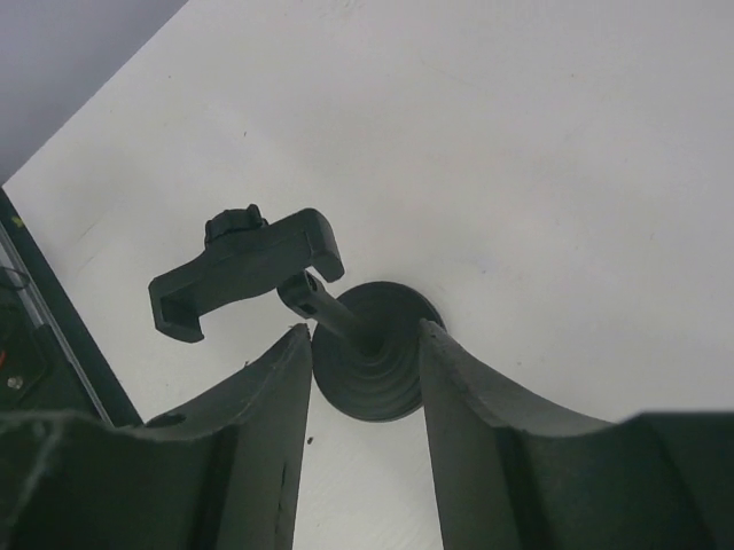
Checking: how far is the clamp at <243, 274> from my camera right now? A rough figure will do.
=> 18 cm from the camera.
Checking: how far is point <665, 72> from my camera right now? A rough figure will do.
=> 37 cm from the camera.
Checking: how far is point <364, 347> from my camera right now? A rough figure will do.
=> 34 cm from the camera.
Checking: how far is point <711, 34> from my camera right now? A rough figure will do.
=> 37 cm from the camera.
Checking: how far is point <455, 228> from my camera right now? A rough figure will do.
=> 38 cm from the camera.
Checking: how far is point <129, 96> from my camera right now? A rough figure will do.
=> 62 cm from the camera.
